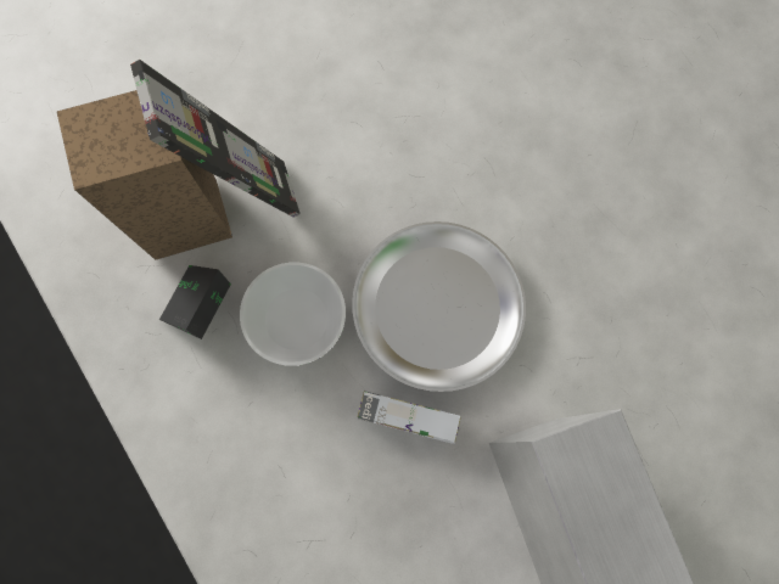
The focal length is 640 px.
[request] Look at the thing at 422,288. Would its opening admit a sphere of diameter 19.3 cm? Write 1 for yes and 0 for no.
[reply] 0
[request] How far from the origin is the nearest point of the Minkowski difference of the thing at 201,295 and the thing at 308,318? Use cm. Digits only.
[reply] 2.2
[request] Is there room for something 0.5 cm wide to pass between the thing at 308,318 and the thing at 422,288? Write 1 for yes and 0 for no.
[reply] 1
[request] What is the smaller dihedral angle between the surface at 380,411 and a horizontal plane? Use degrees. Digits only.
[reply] 0
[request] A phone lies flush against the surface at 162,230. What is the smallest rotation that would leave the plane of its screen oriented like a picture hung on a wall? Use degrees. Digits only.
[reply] 0
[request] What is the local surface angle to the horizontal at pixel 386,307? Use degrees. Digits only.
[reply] 0
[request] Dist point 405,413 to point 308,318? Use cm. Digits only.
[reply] 11.3
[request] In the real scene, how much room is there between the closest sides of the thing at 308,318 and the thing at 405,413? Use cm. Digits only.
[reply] 4.1
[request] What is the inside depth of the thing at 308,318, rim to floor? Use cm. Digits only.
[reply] 2.5
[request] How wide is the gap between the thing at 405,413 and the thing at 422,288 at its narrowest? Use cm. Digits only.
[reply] 1.3
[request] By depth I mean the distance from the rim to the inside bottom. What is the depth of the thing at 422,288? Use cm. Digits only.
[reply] 1.2
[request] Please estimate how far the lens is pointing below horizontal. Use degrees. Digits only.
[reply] 76
